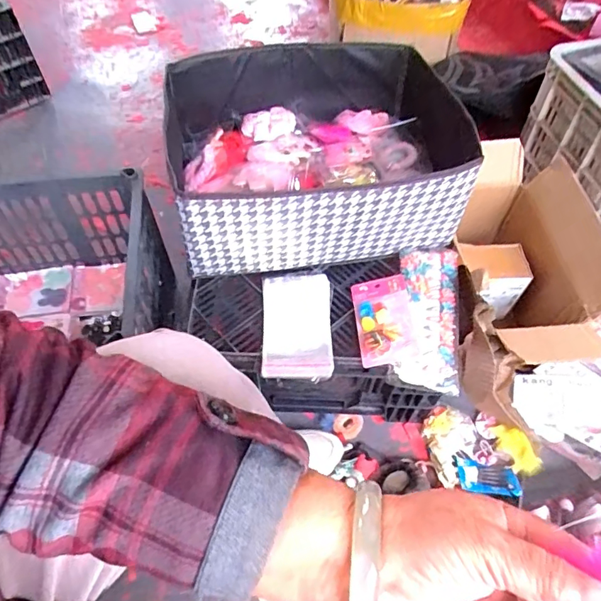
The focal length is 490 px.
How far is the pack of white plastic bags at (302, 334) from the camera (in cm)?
68.9
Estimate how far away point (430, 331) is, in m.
0.684
